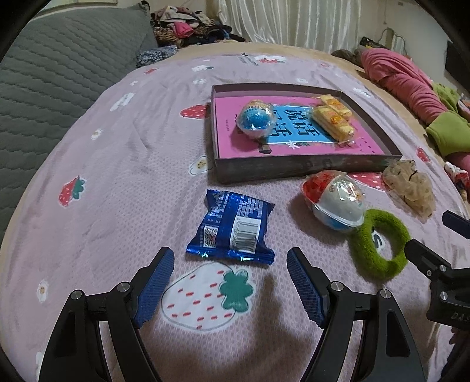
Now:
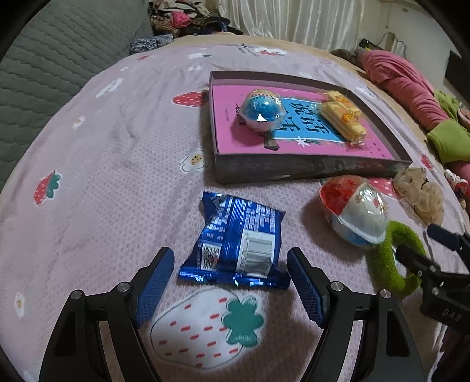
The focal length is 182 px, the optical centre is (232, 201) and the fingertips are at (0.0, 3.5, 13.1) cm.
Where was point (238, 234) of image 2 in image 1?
[232, 219]
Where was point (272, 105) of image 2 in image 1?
[262, 115]
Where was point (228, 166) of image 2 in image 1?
[227, 169]
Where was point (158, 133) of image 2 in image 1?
[169, 143]
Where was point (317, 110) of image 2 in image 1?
[309, 114]
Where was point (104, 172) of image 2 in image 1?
[125, 176]
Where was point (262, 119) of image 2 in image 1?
[254, 128]
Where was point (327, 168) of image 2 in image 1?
[315, 166]
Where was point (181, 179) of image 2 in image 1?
[189, 180]
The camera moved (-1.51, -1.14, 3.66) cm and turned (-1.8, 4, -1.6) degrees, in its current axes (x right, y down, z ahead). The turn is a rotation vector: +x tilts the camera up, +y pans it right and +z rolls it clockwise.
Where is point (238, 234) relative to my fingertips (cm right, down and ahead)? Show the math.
Same point in image 1: (232, 219)
Lens distortion: small
With the camera's turn undone = (232, 219) rotated by (1.8, -4, 1.6) degrees = (219, 213)
Shift in y = 213 - 234 = -21 px
Pixels from centre = 213 - 201 = 12 px
Depth = (focal length * move down - pixels from centre * move ahead) / shift = (182 * (-1.14) - 12 * 3.66) / (-21) = (-207.48 - 43.92) / (-21) = -251.4 / (-21) = 12.0 cm
Right of the camera = (x - centre x) * depth / focal length = (238 - 232) * 12.0 / 182 = 0.4 cm
Down from the camera = (y - centre y) * depth / focal length = (234 - 201) * 12.0 / 182 = 2.2 cm
From the fingertips = (right, down, depth) - fingertips = (0.4, 2.2, 12.0) - (0.0, 3.5, 13.1) = (0.4, -1.3, -1.1) cm
Between the fingers? maybe
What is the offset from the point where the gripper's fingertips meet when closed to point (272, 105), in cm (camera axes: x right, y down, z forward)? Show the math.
Same point in image 1: (262, 115)
Lens distortion: significant, but it mostly cancels in the depth
With the camera's turn undone = (262, 115) rotated by (1.8, -4, 1.6) degrees = (252, 109)
Shift in x = 252 - 272 = -20 px
Pixels from centre = 252 - 232 = 20 px
Depth = (focal length * move right - pixels from centre * move ahead) / shift = (182 * (-1.51) - 20 * 3.66) / (-20) = (-274.82 - 73.2) / (-20) = -348.02 / (-20) = 17.4 cm
Right of the camera ~ 4.4 cm
Down from the camera ~ -10.4 cm
From the fingertips = (right, down, depth) - fingertips = (4.4, -10.4, 17.4) - (0.0, 3.5, 13.1) = (4.4, -13.9, 4.3) cm
Between the fingers? no
